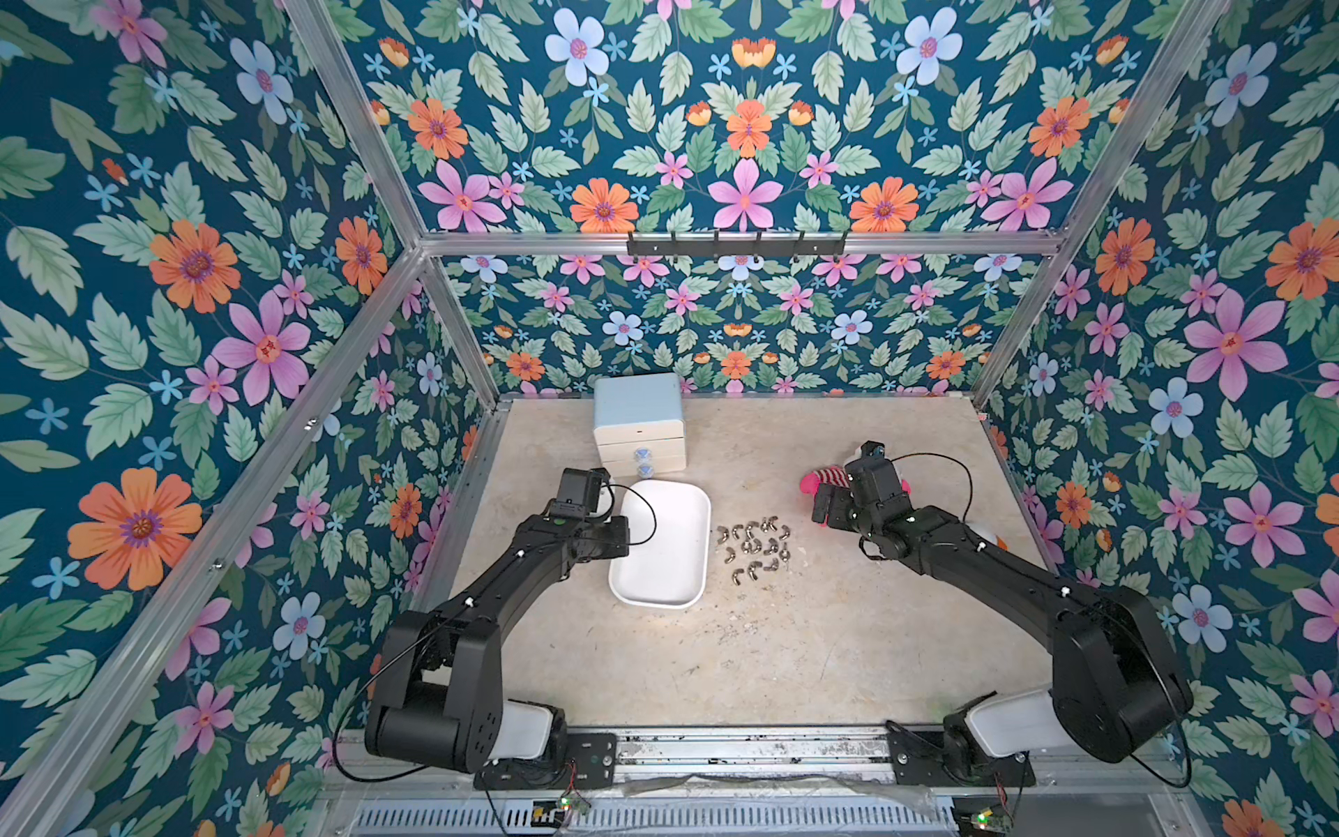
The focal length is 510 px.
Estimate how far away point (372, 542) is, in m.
0.859
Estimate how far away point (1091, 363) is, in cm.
91.3
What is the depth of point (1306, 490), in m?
0.589
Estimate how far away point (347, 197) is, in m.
0.794
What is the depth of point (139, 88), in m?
0.513
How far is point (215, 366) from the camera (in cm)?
59.0
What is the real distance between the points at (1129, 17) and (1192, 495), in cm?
67.4
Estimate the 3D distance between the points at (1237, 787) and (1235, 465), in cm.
42.3
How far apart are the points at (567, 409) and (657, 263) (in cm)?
41.6
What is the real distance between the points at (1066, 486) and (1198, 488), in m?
0.264
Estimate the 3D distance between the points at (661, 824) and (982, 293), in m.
1.102
